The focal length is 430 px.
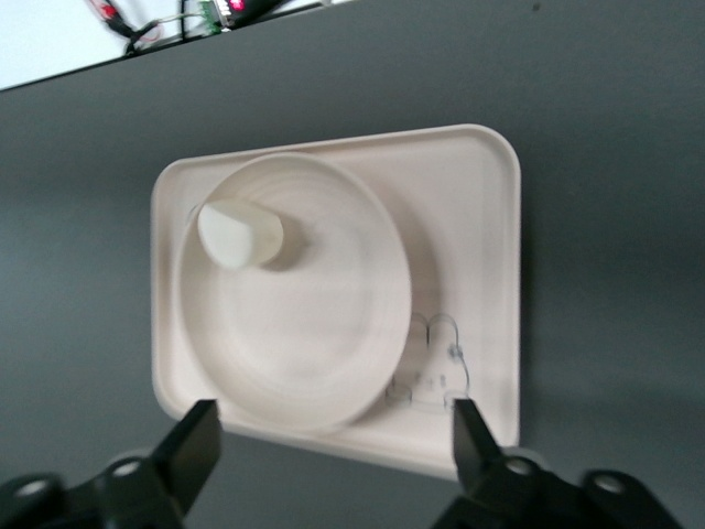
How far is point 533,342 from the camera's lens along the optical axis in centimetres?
26.1

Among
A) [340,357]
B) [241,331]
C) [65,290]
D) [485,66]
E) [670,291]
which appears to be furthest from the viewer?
[65,290]

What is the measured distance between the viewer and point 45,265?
45.5cm

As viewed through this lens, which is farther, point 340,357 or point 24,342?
point 24,342

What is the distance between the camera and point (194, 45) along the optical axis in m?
0.365

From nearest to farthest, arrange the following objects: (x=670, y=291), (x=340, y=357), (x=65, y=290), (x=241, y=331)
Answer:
1. (x=670, y=291)
2. (x=340, y=357)
3. (x=241, y=331)
4. (x=65, y=290)

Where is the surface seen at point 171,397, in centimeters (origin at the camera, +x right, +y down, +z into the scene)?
(-16.5, 11.8, 38.1)

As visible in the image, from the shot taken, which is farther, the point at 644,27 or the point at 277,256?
the point at 277,256

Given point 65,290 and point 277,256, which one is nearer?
point 277,256

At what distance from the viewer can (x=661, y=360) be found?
23.4cm

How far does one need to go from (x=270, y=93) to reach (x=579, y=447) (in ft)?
1.073

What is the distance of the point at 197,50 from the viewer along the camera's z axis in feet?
1.195

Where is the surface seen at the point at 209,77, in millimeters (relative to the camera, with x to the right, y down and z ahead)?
(-123, -160, 359)

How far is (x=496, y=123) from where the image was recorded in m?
0.268

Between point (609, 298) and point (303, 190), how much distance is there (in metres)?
0.216

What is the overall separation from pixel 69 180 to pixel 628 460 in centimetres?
53.0

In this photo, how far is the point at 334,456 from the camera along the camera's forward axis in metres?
0.318

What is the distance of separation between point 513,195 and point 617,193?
0.056 meters

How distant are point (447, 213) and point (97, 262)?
349mm

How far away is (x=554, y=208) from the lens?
0.836 feet

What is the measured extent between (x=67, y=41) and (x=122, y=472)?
19.32 inches

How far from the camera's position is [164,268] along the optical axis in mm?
381

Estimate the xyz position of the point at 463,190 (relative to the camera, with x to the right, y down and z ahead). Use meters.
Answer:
(0.069, -0.049, 0.275)
